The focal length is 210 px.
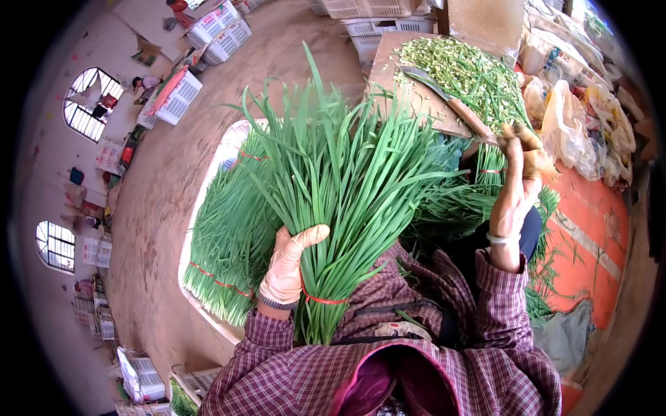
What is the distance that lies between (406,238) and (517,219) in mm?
522

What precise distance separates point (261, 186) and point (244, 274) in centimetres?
31.0

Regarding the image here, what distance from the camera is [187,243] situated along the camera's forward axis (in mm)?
627

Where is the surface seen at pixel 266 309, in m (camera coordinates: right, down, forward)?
(-0.113, 0.157, 0.295)

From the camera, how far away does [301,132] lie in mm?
270

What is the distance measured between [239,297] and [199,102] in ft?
6.639

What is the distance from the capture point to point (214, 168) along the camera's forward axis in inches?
26.96

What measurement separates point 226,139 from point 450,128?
75.6 centimetres

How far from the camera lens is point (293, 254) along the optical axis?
0.290 metres

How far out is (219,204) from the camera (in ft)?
1.925

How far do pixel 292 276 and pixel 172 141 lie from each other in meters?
2.353

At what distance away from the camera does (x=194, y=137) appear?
143.4 centimetres

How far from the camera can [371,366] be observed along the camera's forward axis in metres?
0.194

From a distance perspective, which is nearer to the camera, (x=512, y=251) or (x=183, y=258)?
(x=512, y=251)

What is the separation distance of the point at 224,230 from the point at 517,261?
63.3 cm

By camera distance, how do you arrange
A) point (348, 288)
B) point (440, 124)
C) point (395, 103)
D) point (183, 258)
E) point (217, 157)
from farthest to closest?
point (217, 157) → point (183, 258) → point (440, 124) → point (348, 288) → point (395, 103)

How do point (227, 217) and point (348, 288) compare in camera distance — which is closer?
point (348, 288)

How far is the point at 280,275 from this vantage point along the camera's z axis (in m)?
0.288

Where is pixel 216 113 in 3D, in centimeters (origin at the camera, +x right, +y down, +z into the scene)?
(-98.3, -77.4, 138.5)

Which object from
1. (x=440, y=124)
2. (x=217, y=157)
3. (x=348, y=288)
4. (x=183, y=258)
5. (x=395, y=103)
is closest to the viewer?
(x=395, y=103)

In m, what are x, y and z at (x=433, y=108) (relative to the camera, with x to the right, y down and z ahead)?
(0.218, -0.232, 0.415)

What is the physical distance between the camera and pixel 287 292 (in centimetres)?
29.0

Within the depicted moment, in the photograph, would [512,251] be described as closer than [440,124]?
Yes
